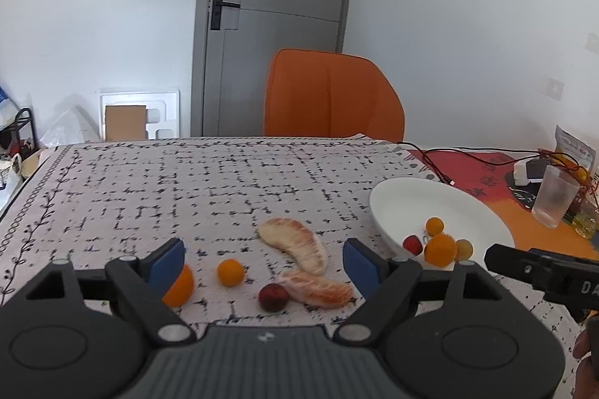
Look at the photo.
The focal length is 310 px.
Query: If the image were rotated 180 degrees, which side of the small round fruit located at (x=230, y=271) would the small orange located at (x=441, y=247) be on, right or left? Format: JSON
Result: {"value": "left"}
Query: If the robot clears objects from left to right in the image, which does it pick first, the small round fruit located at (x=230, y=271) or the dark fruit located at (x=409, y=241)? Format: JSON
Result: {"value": "the small round fruit"}
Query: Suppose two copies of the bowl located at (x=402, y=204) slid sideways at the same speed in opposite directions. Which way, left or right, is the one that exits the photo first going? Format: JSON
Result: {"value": "right"}
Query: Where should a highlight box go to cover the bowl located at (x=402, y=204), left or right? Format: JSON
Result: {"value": "right"}
